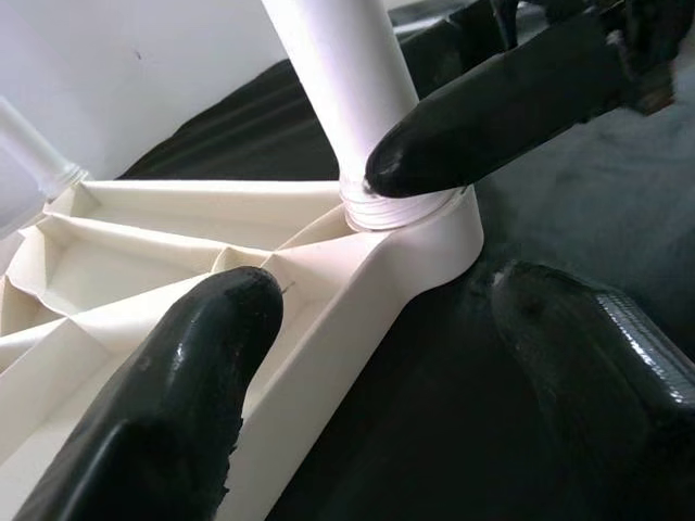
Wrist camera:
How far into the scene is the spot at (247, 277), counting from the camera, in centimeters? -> approx. 9.0 cm
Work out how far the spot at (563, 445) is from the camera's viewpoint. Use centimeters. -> approx. 7.7 cm
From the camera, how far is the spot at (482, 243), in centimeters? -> approx. 21.0 cm
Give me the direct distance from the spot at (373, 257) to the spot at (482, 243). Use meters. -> approx. 0.071 m
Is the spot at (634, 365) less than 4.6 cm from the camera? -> no
